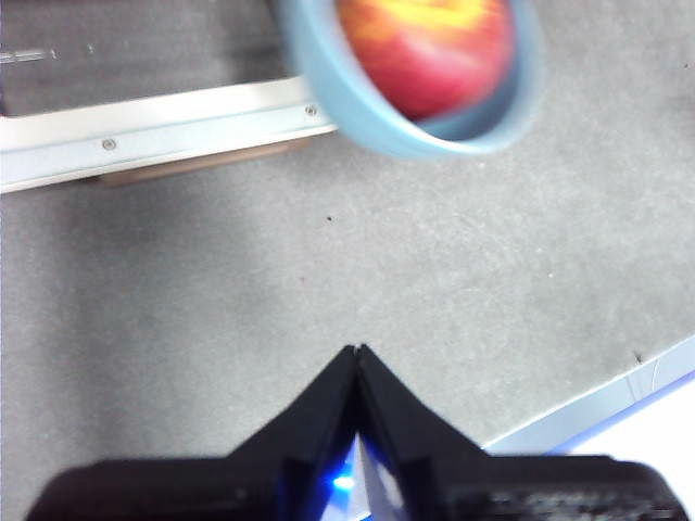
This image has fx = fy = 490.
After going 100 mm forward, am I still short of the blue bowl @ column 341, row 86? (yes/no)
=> Yes.
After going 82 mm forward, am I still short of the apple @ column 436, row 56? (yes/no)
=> Yes.
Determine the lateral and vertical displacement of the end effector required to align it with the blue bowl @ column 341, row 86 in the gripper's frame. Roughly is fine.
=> Left by 0.01 m and up by 0.07 m.
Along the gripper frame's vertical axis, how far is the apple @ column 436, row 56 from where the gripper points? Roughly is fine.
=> Up by 0.08 m.
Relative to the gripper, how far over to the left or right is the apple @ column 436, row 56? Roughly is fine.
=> Right by 0.04 m.
